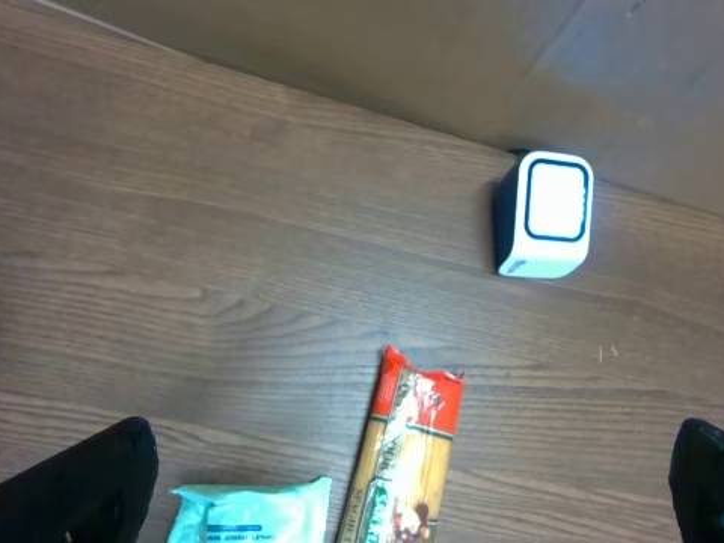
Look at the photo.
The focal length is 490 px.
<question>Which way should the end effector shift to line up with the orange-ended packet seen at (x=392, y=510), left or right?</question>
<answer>left</answer>
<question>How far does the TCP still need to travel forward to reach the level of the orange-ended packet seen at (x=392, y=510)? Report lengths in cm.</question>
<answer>roughly 22.2 centimeters</answer>
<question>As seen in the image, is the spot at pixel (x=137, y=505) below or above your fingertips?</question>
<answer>below</answer>
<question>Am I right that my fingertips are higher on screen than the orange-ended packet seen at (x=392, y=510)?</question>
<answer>yes</answer>
